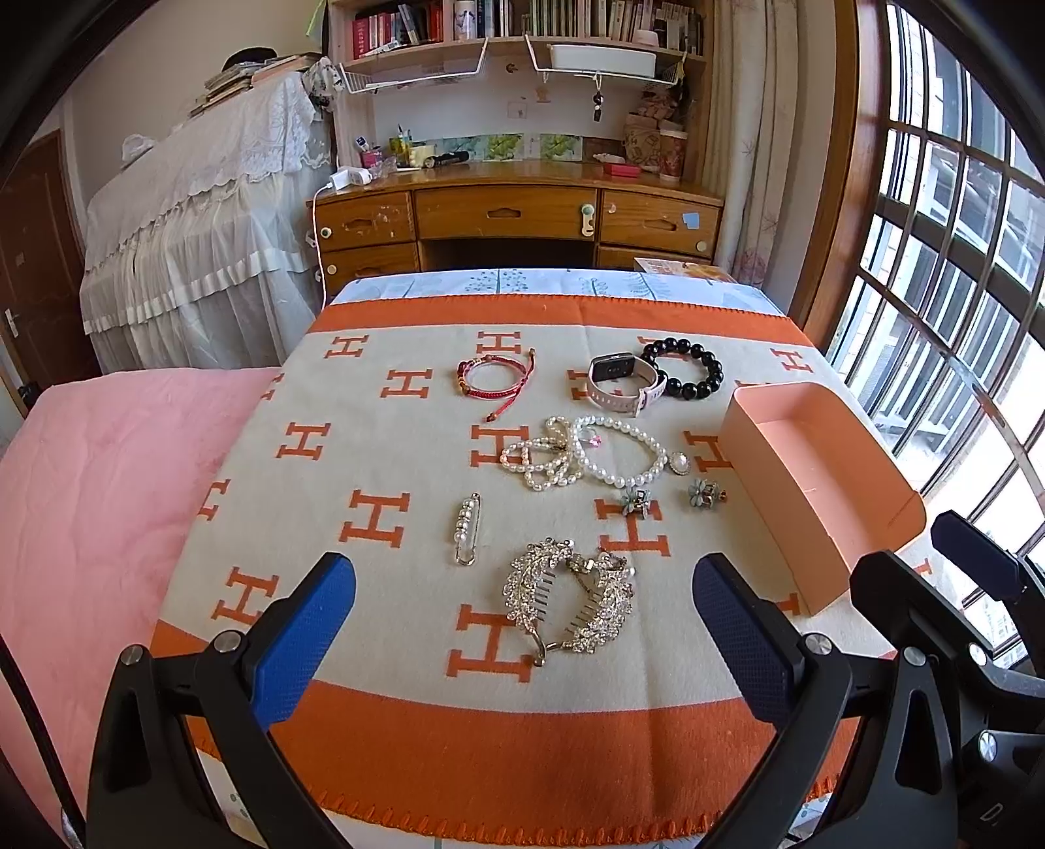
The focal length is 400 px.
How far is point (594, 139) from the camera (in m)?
1.15
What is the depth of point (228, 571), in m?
0.23
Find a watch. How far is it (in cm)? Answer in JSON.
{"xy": [611, 366], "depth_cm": 35.2}
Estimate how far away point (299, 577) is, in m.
0.23
